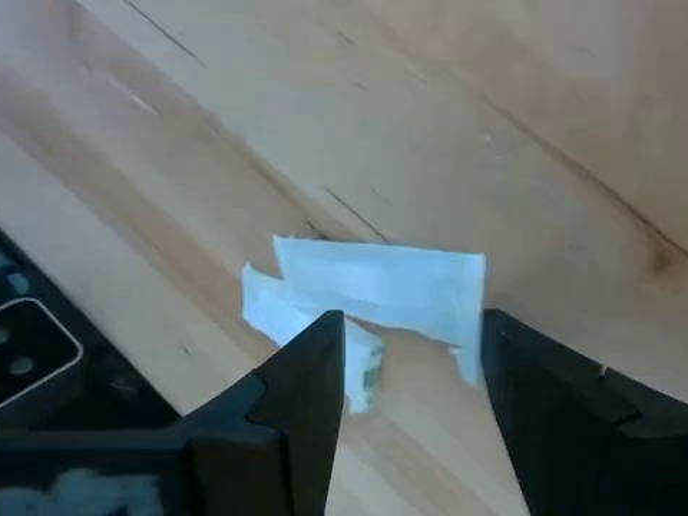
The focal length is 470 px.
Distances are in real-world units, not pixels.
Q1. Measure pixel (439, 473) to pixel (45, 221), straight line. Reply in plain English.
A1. The straight-line distance between pixel (439, 473) and pixel (45, 221) is 19.1 centimetres.

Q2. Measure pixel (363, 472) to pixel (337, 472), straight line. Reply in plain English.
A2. The straight-line distance between pixel (363, 472) and pixel (337, 472) is 1.2 centimetres.

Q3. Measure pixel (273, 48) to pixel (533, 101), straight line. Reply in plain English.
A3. The straight-line distance between pixel (273, 48) and pixel (533, 101) is 6.2 centimetres.

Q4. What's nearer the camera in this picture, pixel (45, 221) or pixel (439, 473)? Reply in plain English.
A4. Between pixel (439, 473) and pixel (45, 221), the nearer to the camera turns out to be pixel (439, 473).

